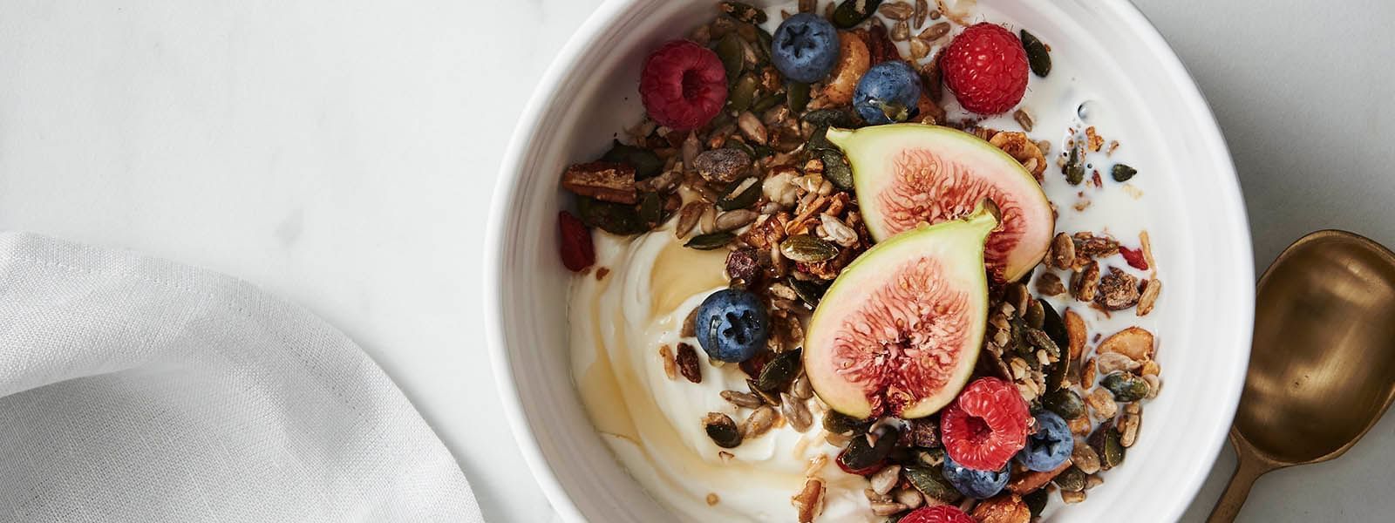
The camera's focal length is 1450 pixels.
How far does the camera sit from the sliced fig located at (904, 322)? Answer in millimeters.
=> 313 millimetres.
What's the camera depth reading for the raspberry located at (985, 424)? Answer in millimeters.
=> 314 millimetres.
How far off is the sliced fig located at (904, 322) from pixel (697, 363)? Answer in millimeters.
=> 48 millimetres.
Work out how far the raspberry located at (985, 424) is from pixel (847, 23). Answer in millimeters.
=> 94 millimetres.
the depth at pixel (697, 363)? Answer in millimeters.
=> 328 millimetres.
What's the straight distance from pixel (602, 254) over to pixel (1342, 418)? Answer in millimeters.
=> 176 millimetres.
